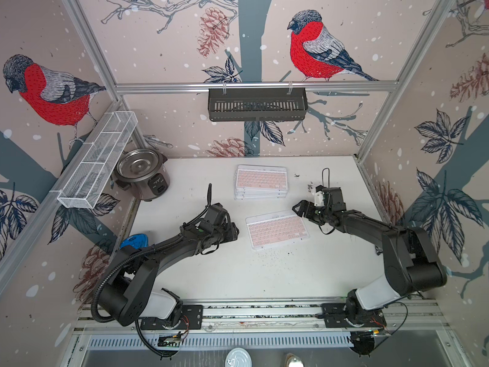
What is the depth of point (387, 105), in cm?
100.7
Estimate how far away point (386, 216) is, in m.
1.05
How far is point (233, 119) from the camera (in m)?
0.93
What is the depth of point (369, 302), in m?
0.61
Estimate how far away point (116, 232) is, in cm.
98.9
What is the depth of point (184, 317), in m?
0.74
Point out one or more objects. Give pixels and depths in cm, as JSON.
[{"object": "middle yellow keyboard", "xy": [262, 195], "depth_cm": 105.8}, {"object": "silver rice cooker", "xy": [142, 172], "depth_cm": 100.6}, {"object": "black hanging basket", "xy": [224, 105], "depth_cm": 95.7}, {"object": "white wire mesh shelf", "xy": [93, 167], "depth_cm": 77.3}]
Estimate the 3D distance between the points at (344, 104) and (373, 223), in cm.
66.6
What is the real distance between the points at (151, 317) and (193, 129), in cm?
81.9
